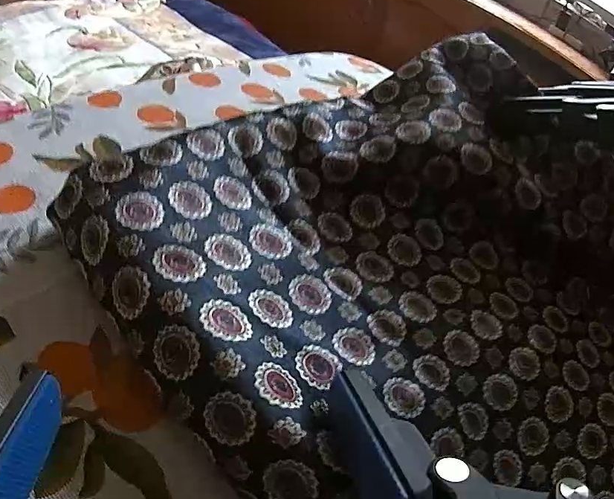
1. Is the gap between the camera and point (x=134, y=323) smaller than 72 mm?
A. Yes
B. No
B
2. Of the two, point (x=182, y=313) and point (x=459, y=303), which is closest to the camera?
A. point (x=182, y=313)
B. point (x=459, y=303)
A
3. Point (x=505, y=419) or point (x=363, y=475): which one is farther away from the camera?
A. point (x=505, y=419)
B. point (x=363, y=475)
A
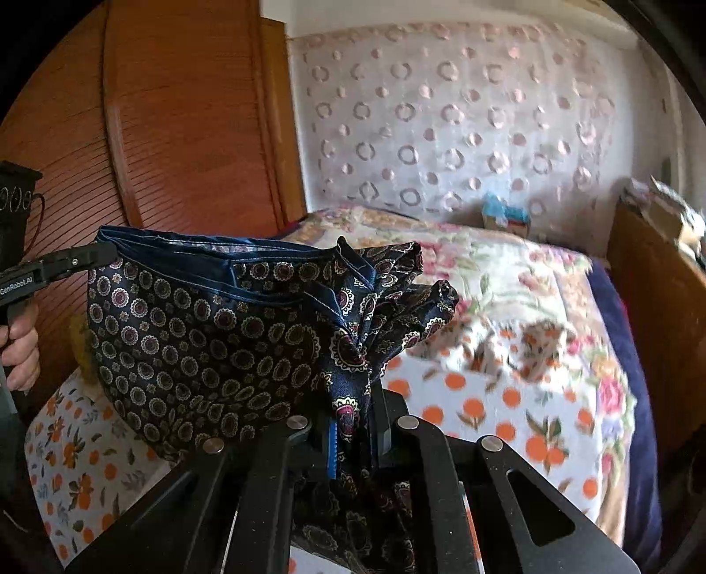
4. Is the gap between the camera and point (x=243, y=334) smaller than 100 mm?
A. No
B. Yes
A
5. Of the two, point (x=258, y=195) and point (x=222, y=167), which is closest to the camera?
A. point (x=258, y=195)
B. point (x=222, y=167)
B
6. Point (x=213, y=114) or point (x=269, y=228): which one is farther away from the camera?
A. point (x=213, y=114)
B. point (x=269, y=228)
B
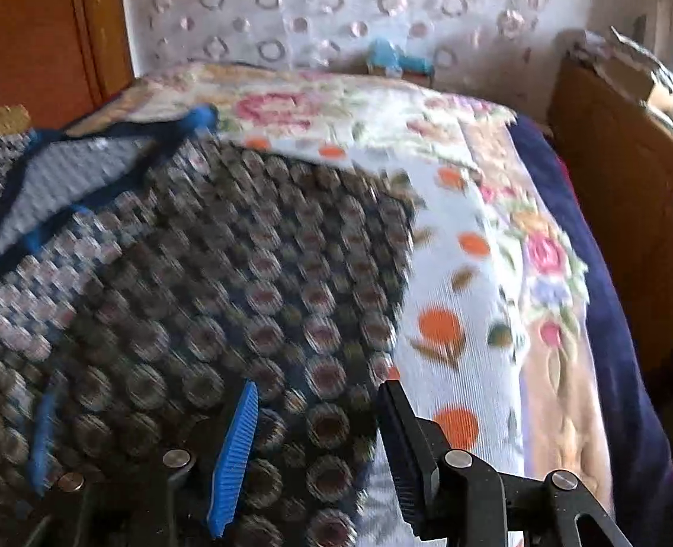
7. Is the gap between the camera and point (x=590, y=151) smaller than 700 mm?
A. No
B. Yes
A
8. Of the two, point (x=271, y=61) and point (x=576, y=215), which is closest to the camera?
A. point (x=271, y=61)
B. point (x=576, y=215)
B
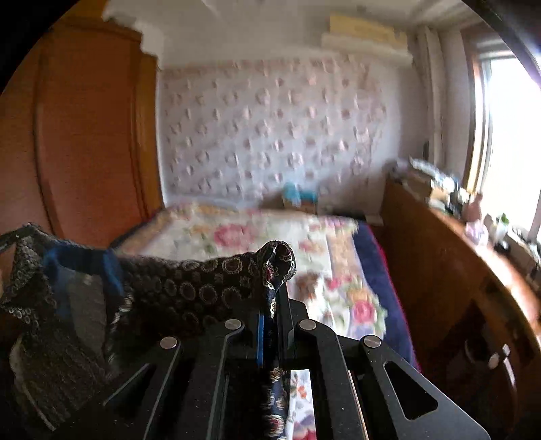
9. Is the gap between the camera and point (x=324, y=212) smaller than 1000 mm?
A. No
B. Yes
A
